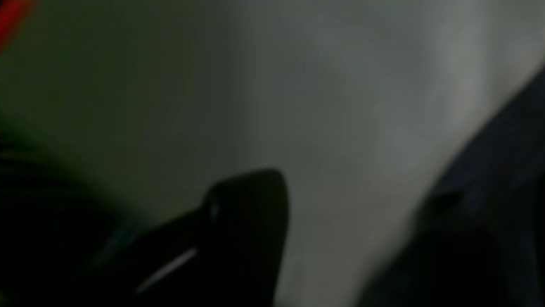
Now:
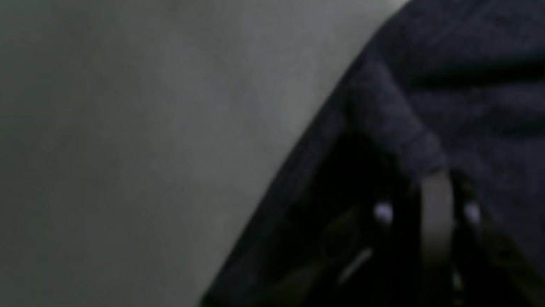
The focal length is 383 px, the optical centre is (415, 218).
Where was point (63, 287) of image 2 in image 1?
[313, 11]
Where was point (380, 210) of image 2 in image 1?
moved
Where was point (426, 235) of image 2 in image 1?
moved
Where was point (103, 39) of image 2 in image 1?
out of view
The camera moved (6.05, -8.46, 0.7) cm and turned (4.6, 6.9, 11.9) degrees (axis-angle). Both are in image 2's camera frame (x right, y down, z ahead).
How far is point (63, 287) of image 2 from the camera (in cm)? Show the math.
Same point in image 1: (313, 11)
Lens distortion: too large to triangulate
Depth ≈ 14.3 cm
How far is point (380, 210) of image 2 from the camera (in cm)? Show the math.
Same point in image 1: it moved, so can't triangulate
Depth ≈ 9.9 cm
